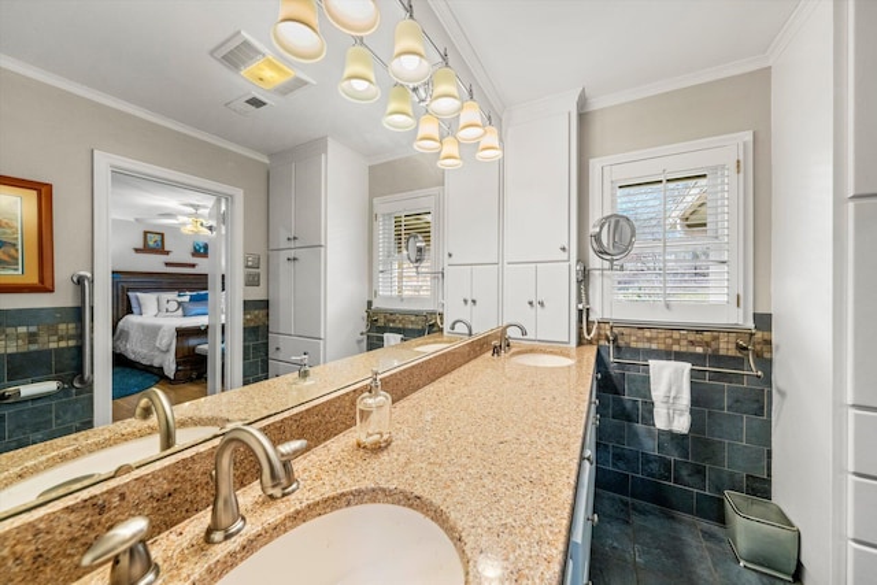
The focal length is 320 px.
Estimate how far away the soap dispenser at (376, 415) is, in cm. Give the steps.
Edges: (374, 369), (374, 450)
True size: about 19.4 cm
Size in the image = 450 - 369 = 81 px
Distance = focal length * true size / size in the image = 320 * 19.4 / 81 = 76.6 cm
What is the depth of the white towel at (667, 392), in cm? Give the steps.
Edges: (669, 360), (668, 431)
True size: about 37.3 cm
Size in the image = sqrt((669 - 668)^2 + (431 - 360)^2) = 71 px
Distance = focal length * true size / size in the image = 320 * 37.3 / 71 = 168.1 cm
